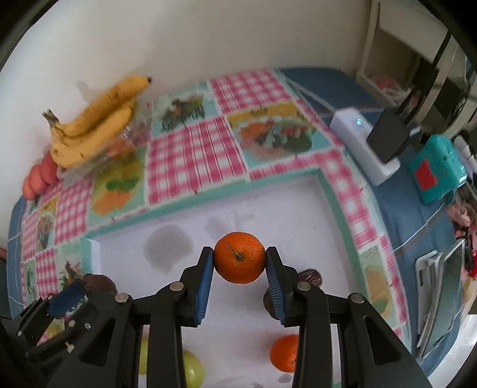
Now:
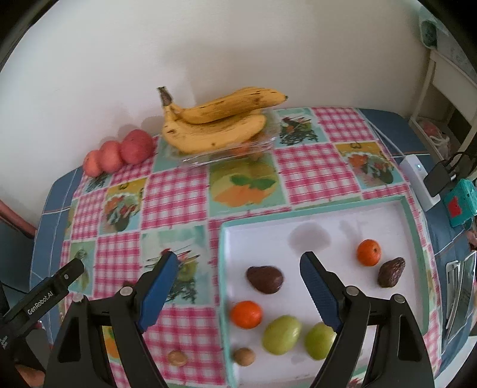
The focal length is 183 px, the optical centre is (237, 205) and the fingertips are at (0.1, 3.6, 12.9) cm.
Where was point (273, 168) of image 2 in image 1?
[142, 164]
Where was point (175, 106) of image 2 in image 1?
[58, 124]
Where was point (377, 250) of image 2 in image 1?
[250, 256]
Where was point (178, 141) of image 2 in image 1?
[60, 159]
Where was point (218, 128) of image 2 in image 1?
[89, 136]
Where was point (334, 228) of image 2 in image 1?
[200, 229]
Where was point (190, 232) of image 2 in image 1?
[79, 244]
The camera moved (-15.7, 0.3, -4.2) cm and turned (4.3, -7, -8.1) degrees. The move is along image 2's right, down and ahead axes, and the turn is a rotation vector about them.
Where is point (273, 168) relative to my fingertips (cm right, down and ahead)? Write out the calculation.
In image 1: (142, 164)
Lens distortion: too large to triangulate
Estimated depth ≈ 29.3 cm
Right of the camera ≈ 5.9 cm
Down from the camera ≈ -6.0 cm
Offset = (right, down, depth) − fingertips = (5.9, -6.0, 29.3) − (0.1, 3.6, 12.9) = (5.8, -9.6, 16.4) cm
Would the fingertips close on that exact spot? no
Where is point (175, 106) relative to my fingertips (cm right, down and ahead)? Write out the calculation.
In image 1: (58, 124)
Lens distortion: too large to triangulate
Estimated depth ≈ 26.3 cm
Right of the camera ≈ -10.4 cm
Down from the camera ≈ -16.6 cm
Offset = (right, down, depth) − fingertips = (-10.4, -16.6, 26.3) − (0.1, 3.6, 12.9) = (-10.5, -20.2, 13.4) cm
Would the fingertips close on that exact spot? no
